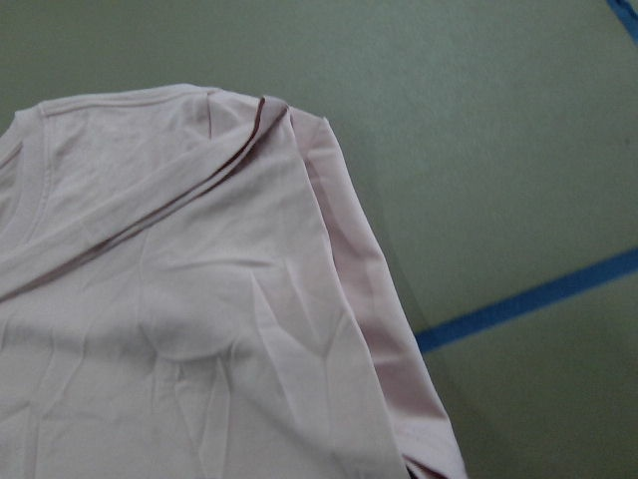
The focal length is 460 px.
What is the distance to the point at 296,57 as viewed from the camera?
0.897 feet

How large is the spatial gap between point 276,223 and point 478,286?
0.345ft

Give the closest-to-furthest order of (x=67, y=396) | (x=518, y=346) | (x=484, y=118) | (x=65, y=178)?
(x=518, y=346), (x=484, y=118), (x=67, y=396), (x=65, y=178)

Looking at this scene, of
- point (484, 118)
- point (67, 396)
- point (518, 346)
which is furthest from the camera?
point (67, 396)

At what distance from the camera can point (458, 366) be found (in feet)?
0.689

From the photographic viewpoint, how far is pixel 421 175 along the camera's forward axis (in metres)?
0.236

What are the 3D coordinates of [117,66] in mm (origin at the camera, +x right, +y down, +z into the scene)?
(-136, -115, 309)

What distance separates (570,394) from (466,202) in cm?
9.7

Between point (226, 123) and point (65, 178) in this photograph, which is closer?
point (226, 123)

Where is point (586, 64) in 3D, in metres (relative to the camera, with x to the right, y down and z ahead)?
(0.133, -0.087, 0.230)

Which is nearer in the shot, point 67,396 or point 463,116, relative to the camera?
point 463,116

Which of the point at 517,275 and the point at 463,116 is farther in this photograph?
the point at 463,116

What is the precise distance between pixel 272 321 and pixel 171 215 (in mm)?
90

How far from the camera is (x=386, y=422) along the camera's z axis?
0.211m

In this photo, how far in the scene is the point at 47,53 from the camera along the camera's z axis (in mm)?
330

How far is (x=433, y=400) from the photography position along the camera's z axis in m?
0.204

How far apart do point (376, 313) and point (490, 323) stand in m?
0.053

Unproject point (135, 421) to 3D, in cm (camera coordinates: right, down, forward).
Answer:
(-9.9, 9.8, 24.6)

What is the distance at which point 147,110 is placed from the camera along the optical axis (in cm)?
29.2

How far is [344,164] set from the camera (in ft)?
0.796

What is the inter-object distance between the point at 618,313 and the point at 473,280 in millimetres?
62

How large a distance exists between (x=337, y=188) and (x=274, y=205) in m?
0.036

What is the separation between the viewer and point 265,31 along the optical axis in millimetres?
284
